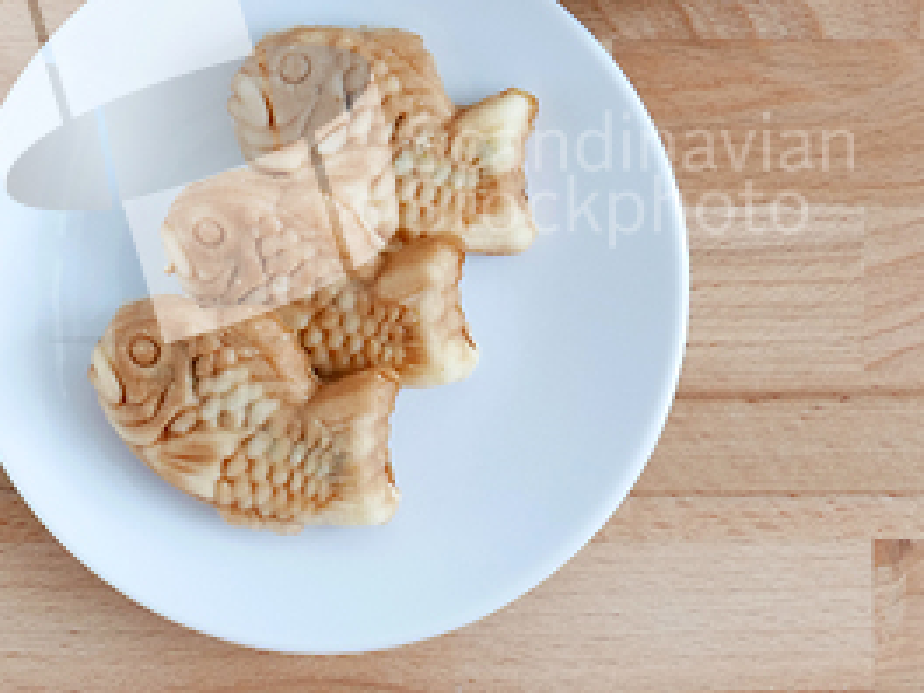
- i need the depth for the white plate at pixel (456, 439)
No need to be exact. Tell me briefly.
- Looks like 51 centimetres.
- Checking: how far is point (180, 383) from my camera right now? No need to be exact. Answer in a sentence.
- I'd estimate 49 centimetres.
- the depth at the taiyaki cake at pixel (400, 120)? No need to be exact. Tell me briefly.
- Somewhere near 49 centimetres.
